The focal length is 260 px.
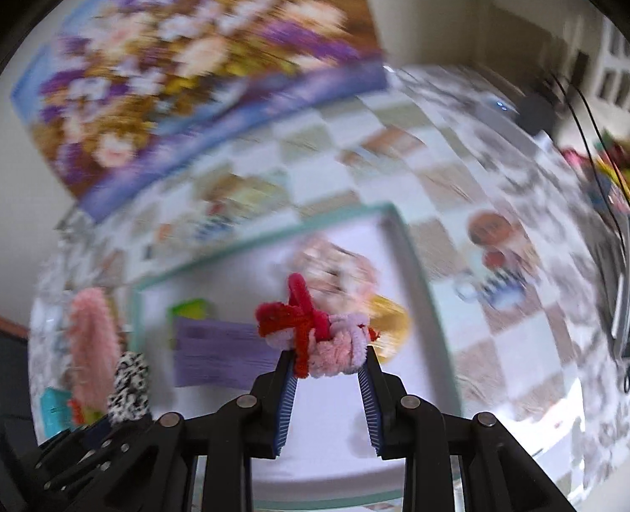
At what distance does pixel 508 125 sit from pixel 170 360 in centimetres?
49.8

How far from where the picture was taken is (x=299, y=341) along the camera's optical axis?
106 mm

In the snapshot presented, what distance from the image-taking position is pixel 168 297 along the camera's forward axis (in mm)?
262

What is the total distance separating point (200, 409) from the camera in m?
0.203

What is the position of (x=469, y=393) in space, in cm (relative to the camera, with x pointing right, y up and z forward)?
(12.6, -10.8, 16.1)

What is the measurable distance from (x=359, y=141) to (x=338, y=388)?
26.8cm

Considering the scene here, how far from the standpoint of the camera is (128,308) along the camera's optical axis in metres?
0.281

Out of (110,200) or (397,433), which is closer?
(397,433)

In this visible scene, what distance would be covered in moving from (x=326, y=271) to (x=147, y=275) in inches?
9.79

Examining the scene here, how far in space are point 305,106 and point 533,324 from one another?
1.288 ft

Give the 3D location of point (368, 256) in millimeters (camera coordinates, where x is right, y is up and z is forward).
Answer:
(48, 0, 227)

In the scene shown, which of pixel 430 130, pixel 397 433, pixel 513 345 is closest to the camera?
pixel 397 433

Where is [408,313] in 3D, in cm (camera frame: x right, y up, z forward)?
(7.7, -4.6, 19.9)

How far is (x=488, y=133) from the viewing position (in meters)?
0.261

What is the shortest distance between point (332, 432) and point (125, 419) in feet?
0.528

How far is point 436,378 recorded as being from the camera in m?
0.171

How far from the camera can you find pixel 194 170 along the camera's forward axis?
0.348 metres

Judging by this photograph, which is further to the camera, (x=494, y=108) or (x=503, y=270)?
(x=494, y=108)

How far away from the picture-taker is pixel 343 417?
0.176 m

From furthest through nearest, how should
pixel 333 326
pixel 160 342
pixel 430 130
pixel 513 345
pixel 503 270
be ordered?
pixel 430 130 → pixel 160 342 → pixel 503 270 → pixel 513 345 → pixel 333 326

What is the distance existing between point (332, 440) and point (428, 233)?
7.94 inches

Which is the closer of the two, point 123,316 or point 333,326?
point 333,326

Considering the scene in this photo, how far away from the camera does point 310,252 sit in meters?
0.220
